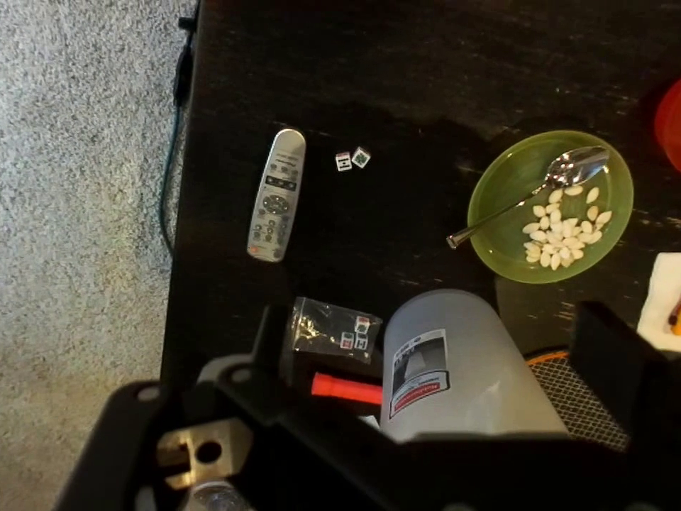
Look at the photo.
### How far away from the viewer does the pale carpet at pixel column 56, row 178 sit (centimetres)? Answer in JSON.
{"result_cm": 103.5}

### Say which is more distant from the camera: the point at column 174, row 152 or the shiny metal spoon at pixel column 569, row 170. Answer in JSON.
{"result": "point at column 174, row 152"}

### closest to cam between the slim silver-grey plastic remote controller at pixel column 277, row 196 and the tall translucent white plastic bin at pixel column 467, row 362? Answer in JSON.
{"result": "tall translucent white plastic bin"}

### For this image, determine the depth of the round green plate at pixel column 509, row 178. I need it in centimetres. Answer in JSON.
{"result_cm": 60.3}

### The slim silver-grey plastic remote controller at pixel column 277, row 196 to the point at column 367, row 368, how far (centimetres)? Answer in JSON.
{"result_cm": 28.2}

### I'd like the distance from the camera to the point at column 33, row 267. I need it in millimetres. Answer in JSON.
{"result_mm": 1123}

